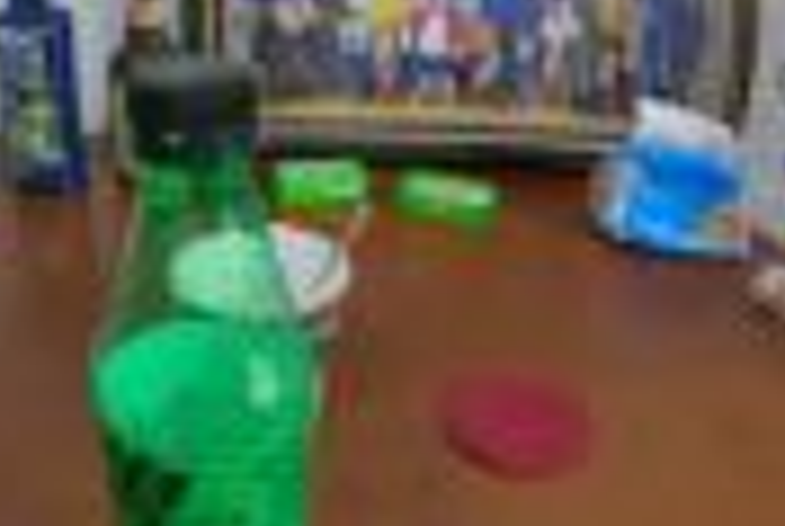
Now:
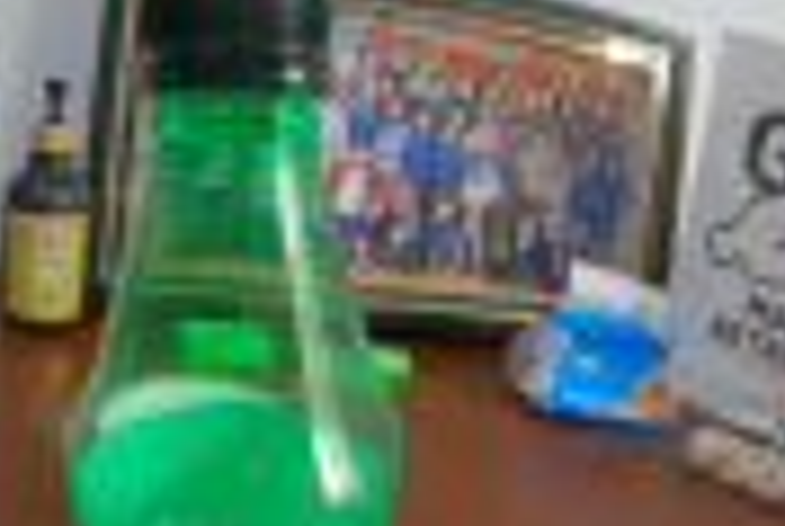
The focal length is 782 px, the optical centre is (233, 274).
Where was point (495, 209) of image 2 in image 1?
[575, 45]
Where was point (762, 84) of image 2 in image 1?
out of view
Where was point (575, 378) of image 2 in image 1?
[647, 210]
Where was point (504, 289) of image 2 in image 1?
[588, 120]
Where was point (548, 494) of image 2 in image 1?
[610, 323]
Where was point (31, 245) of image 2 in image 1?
hidden
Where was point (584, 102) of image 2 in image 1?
out of view
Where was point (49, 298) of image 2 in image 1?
hidden
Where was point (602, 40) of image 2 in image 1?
out of view
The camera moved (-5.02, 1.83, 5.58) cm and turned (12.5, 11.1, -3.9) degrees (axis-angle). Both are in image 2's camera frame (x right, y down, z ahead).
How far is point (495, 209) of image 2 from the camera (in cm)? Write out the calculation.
Same point in image 1: (575, 45)
Lens distortion: too large to triangulate
Estimated depth ≈ 74.0 cm
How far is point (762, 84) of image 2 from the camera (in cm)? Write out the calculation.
Same point in image 1: out of view, so can't triangulate
Estimated depth ≈ 57.9 cm
